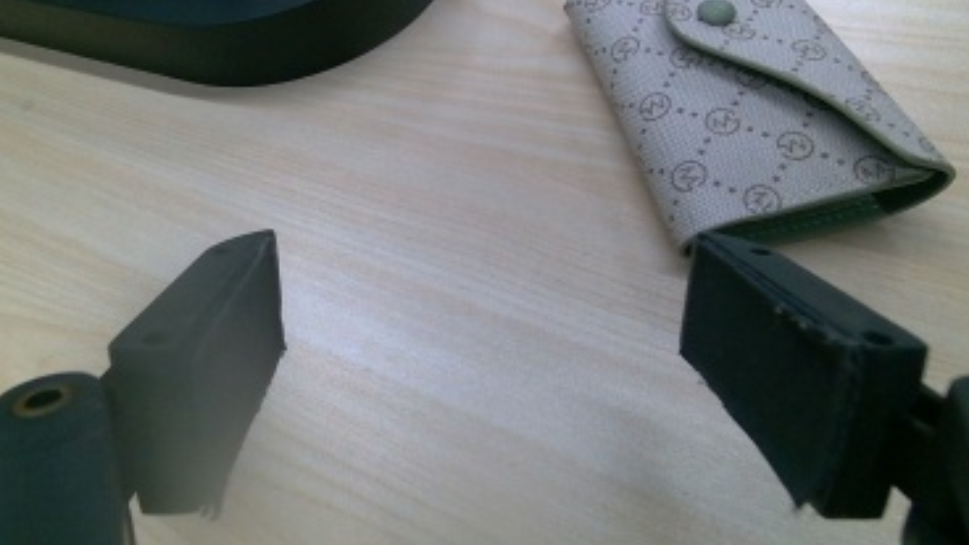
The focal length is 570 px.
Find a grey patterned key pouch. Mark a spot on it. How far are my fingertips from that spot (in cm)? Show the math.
Where the fingertips would meet: pixel (476, 262), depth ≈ 11.2 cm
Grey patterned key pouch: pixel (778, 146), depth ≈ 14.4 cm
Forward = object depth - fingertip depth = 14.4 - 11.2 = 3.2 cm
Right of the fingertips ≈ 7.9 cm
Down from the fingertips ≈ -2.7 cm
Distance = sqrt(forward^2 + right^2 + down^2) = sqrt(3.2^2 + 7.9^2 + (-2.7)^2) = 8.9 cm
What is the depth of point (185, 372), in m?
0.06
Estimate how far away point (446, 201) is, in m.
0.18
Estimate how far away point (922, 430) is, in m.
0.06
